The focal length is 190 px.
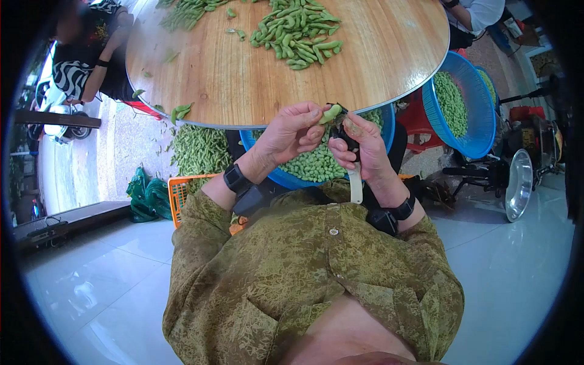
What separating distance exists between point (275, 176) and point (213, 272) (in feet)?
1.012

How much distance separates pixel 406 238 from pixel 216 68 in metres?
0.532

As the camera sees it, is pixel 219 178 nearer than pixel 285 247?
No

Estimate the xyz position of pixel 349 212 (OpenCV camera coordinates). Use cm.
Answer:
(9.0, 5.9, 29.6)

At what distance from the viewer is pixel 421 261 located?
0.204 m

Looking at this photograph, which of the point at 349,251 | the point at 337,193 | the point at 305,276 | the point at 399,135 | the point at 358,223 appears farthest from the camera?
the point at 399,135

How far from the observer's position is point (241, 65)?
0.326 meters

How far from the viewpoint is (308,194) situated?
16.27 inches

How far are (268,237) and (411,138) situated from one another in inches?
45.75

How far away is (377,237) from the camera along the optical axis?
23.6cm

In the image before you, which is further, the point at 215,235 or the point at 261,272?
the point at 215,235

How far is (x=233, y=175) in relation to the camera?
299mm

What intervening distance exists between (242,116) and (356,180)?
240 millimetres

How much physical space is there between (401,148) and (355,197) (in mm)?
411

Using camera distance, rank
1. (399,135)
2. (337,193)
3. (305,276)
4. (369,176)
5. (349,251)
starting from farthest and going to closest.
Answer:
(399,135), (337,193), (369,176), (349,251), (305,276)

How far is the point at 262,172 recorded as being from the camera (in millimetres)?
315

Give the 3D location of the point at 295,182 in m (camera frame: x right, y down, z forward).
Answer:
(0.002, 0.016, 0.491)

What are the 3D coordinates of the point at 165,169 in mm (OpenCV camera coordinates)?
(-954, -47, 1139)

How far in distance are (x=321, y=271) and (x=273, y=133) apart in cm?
20.0

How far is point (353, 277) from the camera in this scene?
180mm

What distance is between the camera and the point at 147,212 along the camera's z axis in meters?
1.064

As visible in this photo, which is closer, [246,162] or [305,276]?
[305,276]

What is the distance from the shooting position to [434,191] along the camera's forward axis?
0.929 m
